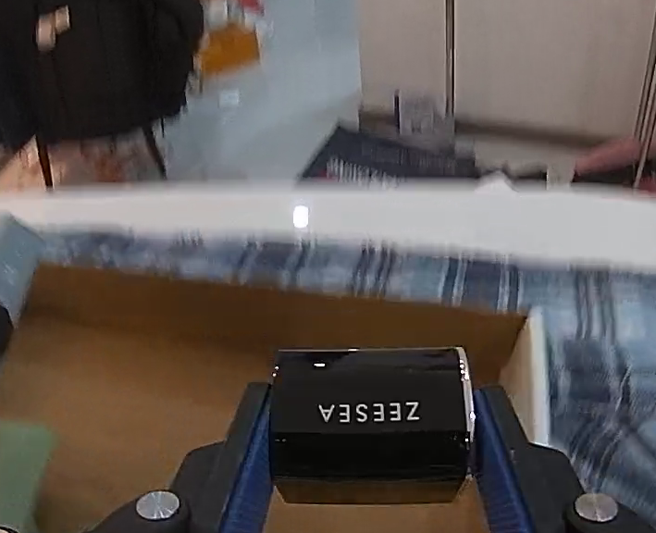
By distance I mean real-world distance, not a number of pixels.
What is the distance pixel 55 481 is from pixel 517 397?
6.79 inches

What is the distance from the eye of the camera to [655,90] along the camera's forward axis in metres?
1.040

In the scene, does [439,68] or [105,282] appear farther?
[439,68]

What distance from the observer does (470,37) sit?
134.2 cm

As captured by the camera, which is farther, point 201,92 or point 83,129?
point 201,92

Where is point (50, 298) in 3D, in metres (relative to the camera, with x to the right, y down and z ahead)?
(-0.126, 0.015, 0.237)

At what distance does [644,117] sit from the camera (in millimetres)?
1107

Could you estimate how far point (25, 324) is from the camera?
24.9cm

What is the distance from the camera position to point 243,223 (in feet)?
0.966

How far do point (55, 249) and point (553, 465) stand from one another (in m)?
0.282

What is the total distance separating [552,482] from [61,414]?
20.0 centimetres

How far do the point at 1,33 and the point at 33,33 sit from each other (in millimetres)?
87

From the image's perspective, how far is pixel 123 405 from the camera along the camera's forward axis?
214mm

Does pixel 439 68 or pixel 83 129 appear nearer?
pixel 83 129

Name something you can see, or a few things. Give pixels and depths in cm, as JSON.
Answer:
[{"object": "black ZEESEA box", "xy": [372, 416], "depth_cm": 10.7}]

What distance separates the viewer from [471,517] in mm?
168

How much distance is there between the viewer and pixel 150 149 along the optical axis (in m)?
1.592

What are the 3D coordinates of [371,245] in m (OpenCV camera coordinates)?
(0.021, -0.010, 0.270)
